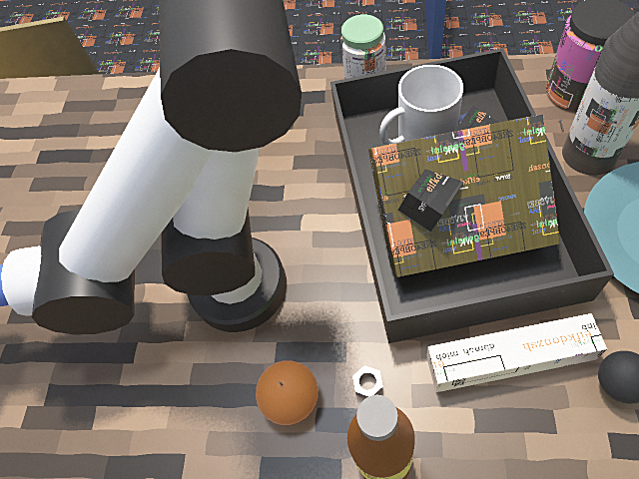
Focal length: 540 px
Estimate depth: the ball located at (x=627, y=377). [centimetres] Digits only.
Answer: 54.6
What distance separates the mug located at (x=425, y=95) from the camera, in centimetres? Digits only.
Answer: 78.1
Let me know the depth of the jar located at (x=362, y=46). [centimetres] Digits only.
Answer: 75.4
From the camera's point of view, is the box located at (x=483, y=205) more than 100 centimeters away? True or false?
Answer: false
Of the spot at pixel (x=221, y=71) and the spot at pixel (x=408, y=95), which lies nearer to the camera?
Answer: spot at pixel (x=221, y=71)
